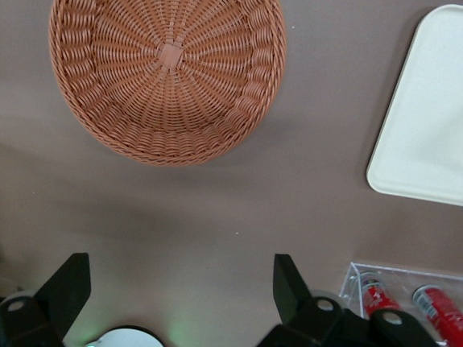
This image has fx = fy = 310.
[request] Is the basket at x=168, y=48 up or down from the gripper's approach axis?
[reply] up
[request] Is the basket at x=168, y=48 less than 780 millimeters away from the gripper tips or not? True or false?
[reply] true
